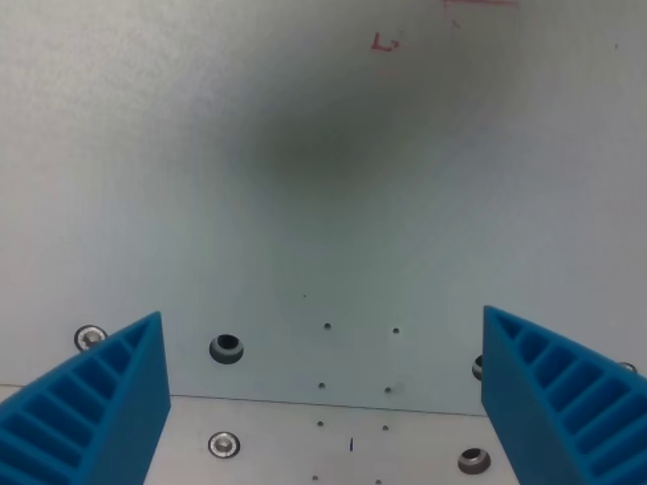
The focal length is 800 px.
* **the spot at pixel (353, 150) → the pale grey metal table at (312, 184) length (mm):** 26
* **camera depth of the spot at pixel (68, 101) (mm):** 376
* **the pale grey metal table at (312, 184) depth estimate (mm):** 394
